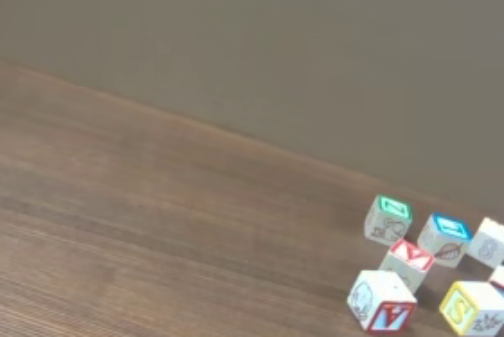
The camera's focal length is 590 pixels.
the move from the whitish letter cube at (x=380, y=300) to the red-lettered block at (x=409, y=260) in camera left/right, up/down, forward/back?
1. right: 1.5 inches, up: 0.8 inches, forward: 1.9 inches
2. left: 1.5 inches, up: 0.8 inches, forward: 1.9 inches
=> 1.
Quick one: the whitish letter cube at (x=380, y=300) narrower than 3 inches?
1. No
2. Yes
=> 2.
